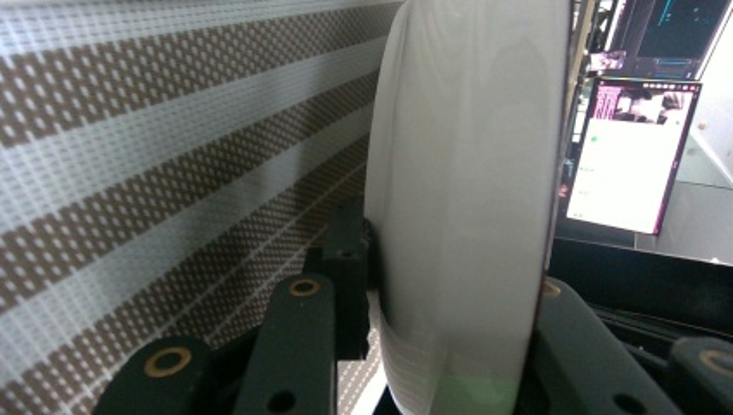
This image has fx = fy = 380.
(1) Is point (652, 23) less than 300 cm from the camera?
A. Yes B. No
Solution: A
